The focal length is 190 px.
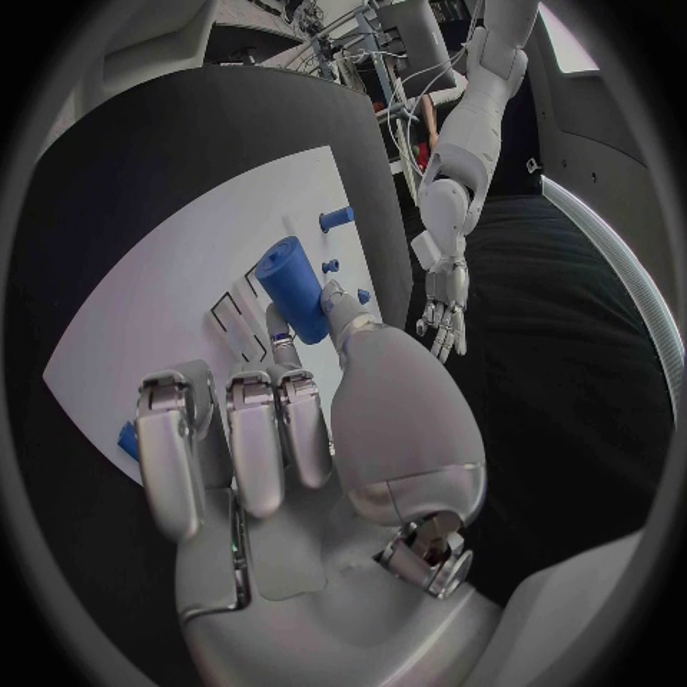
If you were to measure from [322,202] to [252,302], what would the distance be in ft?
0.524

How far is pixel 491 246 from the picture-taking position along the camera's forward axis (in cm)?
125.3

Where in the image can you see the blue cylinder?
(294, 286)

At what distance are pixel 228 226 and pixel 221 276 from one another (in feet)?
0.125

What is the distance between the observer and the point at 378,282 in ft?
1.407

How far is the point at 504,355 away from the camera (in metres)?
0.726

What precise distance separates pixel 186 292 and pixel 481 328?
117.3 centimetres

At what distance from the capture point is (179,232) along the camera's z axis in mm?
109

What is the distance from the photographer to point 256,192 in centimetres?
16.2

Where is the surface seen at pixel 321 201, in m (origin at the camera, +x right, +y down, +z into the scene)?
(-0.024, -0.159, 0.240)

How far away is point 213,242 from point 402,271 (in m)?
0.593

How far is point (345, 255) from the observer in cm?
29.1

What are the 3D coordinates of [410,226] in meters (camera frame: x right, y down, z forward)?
(0.740, -0.964, 1.778)

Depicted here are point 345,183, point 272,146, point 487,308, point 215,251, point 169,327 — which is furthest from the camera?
point 487,308

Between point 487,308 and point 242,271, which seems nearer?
point 242,271

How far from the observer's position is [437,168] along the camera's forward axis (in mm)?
255

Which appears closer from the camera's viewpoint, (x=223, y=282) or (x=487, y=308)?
(x=223, y=282)

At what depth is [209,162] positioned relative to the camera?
119mm
